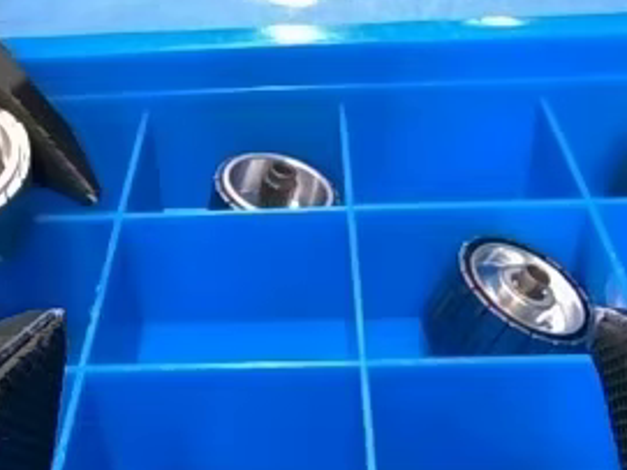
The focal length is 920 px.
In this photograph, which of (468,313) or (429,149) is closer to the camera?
(468,313)

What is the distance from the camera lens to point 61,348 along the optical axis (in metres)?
0.095

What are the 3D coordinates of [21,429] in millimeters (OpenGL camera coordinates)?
(-27, -18, -82)

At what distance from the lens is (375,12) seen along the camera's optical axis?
390 mm

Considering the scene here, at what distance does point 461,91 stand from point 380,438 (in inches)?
3.81

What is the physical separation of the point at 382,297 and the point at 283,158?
0.149 ft

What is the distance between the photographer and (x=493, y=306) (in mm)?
198

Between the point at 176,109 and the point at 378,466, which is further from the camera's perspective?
the point at 176,109

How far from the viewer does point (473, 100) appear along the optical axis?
24.0 cm

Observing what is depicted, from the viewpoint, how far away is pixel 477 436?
0.186m

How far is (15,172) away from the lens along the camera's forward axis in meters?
0.181

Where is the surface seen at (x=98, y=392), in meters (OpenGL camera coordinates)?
(-0.042, -0.031, -0.176)

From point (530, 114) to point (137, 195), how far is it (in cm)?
10.3

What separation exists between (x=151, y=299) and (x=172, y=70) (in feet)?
0.199

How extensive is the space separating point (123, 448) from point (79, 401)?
1.8 centimetres

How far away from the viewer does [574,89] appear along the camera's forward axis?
24.0 cm

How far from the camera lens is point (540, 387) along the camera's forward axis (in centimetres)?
17.9

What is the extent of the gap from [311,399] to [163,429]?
3.1cm

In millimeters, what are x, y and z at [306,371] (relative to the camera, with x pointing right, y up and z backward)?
(-2, -26, -176)

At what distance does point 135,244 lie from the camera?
212mm

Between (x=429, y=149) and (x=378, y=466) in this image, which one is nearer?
(x=378, y=466)
